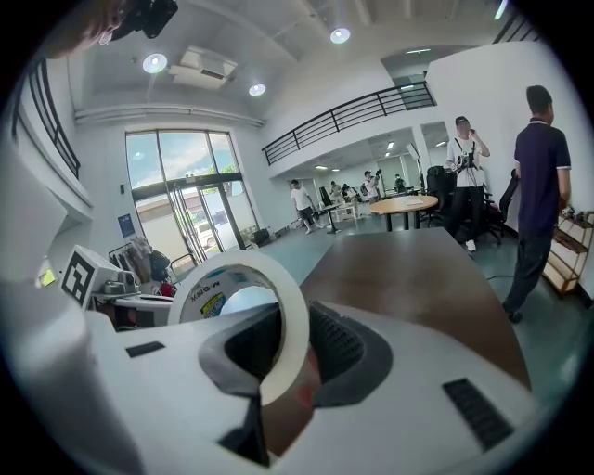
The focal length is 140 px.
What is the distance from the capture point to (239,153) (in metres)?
3.832

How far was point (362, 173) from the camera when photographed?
5416 mm

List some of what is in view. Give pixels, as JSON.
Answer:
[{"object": "roll", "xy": [283, 307]}]

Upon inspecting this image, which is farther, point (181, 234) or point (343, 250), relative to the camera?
point (181, 234)

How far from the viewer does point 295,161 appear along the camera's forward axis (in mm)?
4172

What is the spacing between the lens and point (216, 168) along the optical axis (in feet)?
11.375

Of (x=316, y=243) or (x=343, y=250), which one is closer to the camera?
(x=343, y=250)

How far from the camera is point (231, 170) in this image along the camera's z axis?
3.906m

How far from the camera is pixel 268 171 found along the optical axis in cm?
477.6

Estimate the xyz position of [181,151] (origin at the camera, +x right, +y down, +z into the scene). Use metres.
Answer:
(-2.891, -2.083, 2.660)

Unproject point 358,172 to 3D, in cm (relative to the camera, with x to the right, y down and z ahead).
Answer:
(275.3, -267.0, 548.4)

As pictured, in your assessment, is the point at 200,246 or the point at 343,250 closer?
the point at 343,250

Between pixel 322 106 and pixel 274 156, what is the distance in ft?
7.416

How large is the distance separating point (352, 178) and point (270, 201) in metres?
3.790

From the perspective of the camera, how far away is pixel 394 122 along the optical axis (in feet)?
7.866

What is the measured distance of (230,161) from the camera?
3.878 meters

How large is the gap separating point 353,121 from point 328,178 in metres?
3.266

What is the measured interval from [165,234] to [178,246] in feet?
1.326
